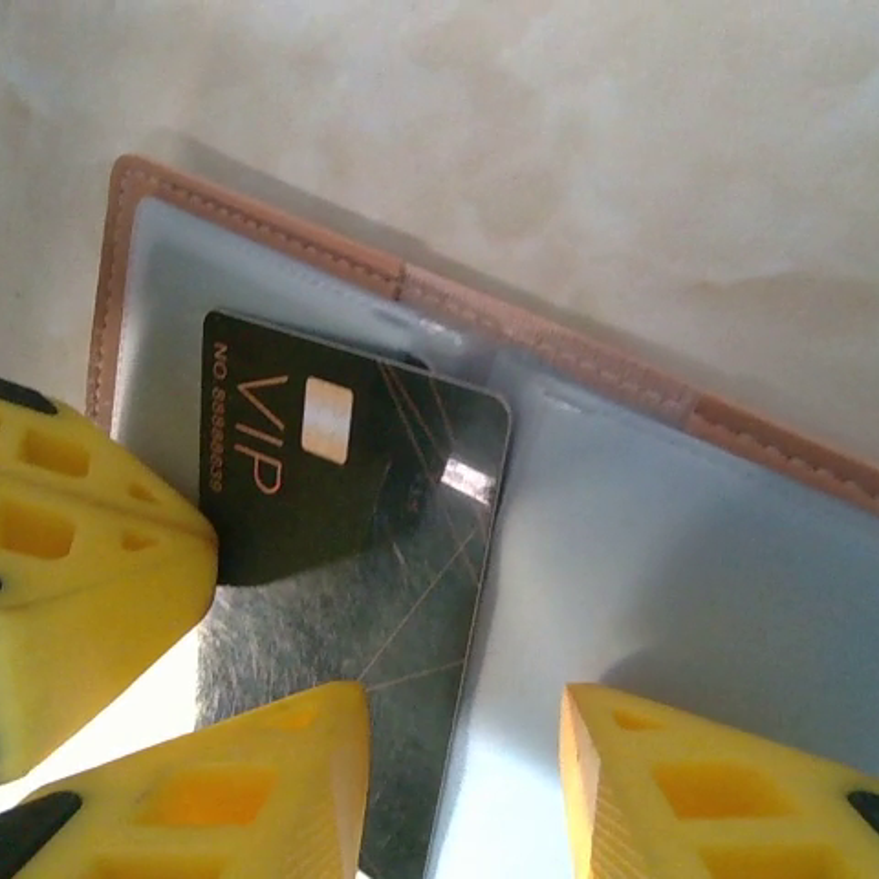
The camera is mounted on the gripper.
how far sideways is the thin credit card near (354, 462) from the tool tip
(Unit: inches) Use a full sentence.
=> The side-to-side move that centers the gripper on the thin credit card near (354, 462) is 0.6 inches to the left.
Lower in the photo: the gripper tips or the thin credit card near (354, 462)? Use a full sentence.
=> The gripper tips are lower in the photo.
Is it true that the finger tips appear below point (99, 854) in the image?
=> No.
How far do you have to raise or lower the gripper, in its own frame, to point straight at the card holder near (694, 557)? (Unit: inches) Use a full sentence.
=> The gripper's vertical error to the card holder near (694, 557), expressed in its own frame, is 0.9 inches up.
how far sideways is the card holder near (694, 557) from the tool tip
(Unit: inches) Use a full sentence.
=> The side-to-side move that centers the gripper on the card holder near (694, 557) is 1.1 inches to the right.
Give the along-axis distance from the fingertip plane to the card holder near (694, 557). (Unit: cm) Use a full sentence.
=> The remaining forward travel before the fingers are even with the card holder near (694, 557) is 0.5 centimetres.
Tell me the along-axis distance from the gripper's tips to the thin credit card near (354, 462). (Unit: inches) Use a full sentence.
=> Projected onto the approach axis, the distance from the fingertips to the thin credit card near (354, 462) comes to 1.0 inches.
